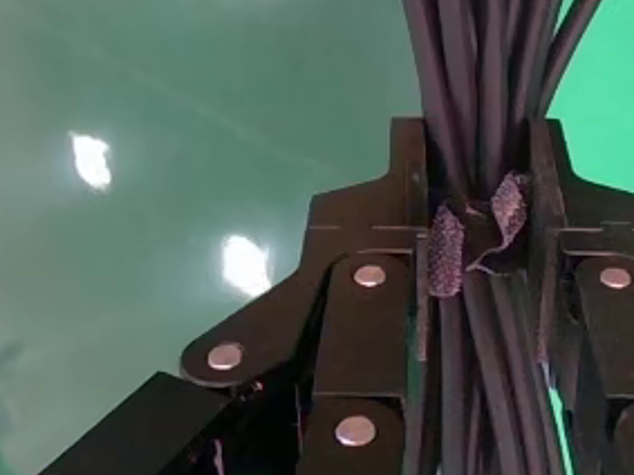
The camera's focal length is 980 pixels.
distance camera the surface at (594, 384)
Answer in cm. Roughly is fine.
Its depth is about 10cm.
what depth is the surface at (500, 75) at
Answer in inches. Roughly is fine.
Roughly 6in from the viewpoint.
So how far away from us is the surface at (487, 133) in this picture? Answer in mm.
It's 153mm away.
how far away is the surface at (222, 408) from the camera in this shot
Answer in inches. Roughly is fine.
It's about 4in away.
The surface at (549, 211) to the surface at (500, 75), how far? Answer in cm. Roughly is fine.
They're about 3cm apart.
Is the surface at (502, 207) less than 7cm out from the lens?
nope
